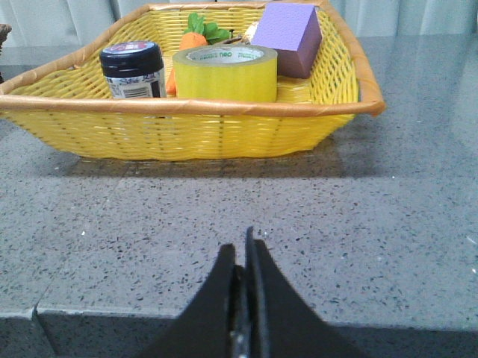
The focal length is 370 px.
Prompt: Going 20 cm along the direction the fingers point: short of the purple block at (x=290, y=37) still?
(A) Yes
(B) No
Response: (A) Yes

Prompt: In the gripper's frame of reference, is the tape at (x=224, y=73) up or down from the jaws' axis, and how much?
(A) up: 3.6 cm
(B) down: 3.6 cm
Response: (A) up: 3.6 cm

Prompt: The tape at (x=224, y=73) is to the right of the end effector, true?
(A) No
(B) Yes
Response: (A) No

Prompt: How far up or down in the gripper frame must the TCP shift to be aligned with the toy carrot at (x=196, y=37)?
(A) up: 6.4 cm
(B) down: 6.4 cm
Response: (A) up: 6.4 cm

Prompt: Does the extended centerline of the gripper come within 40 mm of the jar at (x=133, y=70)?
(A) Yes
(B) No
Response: (B) No

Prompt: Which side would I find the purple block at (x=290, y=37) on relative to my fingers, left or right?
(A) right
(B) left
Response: (A) right

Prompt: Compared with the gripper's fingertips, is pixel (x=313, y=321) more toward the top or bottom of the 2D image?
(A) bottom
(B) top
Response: (A) bottom

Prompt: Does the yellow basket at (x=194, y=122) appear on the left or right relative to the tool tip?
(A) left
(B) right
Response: (A) left

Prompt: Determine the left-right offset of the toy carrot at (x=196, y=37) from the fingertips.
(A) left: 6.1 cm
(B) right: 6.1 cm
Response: (A) left: 6.1 cm

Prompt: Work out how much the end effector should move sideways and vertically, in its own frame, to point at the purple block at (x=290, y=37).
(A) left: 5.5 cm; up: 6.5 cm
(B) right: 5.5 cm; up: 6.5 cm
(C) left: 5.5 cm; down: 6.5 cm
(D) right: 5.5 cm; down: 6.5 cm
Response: (B) right: 5.5 cm; up: 6.5 cm

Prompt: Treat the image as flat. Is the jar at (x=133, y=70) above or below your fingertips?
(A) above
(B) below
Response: (A) above

